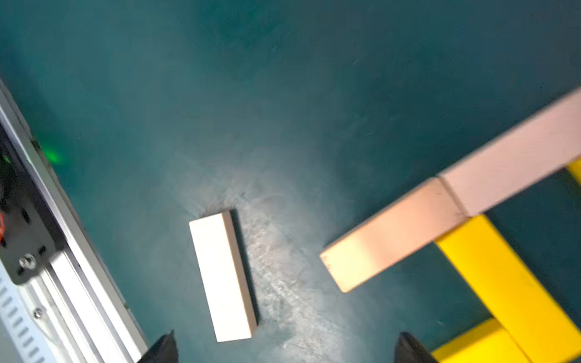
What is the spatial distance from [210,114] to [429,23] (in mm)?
163

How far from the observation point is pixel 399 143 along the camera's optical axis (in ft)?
0.65

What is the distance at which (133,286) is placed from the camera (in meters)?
0.24

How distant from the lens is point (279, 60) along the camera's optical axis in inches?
8.45

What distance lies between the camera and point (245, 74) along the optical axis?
22.0cm

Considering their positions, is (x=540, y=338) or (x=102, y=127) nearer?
(x=540, y=338)

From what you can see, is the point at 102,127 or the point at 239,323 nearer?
the point at 239,323

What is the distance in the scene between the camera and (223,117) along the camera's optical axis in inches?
8.77

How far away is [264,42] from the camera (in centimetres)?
21.8

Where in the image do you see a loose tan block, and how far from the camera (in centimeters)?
(223,275), 21.2 centimeters

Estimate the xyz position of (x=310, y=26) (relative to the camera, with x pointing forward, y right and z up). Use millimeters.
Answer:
(210, 13, 102)

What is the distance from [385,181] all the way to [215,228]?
5.04 inches

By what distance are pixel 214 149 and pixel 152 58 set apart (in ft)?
0.30

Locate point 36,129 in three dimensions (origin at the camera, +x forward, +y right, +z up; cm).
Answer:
(26.4, -24.5, 4.6)

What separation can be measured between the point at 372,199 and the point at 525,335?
0.374ft

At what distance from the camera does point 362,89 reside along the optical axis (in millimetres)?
202

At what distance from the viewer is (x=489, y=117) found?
0.611 feet
